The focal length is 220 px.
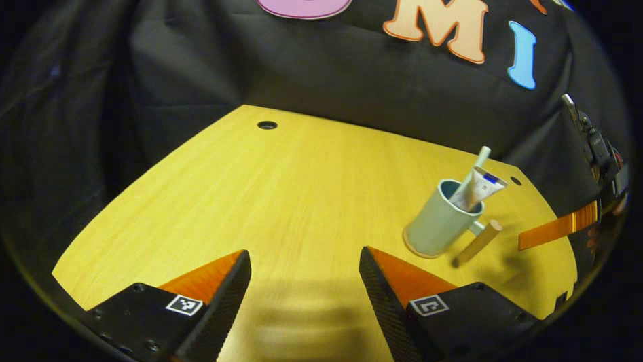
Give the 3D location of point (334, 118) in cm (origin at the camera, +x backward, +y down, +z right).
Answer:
(-63.3, -21.4, 4.1)

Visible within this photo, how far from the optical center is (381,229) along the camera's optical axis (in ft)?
1.09

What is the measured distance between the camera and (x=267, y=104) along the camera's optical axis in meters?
0.61

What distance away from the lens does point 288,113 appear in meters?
0.65

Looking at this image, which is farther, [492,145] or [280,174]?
[492,145]

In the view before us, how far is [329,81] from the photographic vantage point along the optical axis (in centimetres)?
54.3

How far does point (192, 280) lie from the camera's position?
3.49 inches

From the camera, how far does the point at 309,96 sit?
0.58 meters

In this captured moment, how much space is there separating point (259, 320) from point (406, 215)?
0.30m

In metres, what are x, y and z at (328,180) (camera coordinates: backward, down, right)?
(-0.413, -0.001, 0.014)

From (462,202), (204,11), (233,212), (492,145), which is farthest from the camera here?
(492,145)

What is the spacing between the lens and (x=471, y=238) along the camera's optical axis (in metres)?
0.33

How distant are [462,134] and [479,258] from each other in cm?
48.7

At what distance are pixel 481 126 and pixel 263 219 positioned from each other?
72.5cm

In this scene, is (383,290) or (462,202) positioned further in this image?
(462,202)

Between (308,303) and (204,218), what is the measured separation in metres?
0.19

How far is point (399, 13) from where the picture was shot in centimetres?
36.9

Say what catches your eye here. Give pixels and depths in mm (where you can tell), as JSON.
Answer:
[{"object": "toothbrush", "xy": [481, 159]}, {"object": "cup", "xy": [441, 225], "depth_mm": 252}, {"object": "toothpaste", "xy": [482, 188]}]
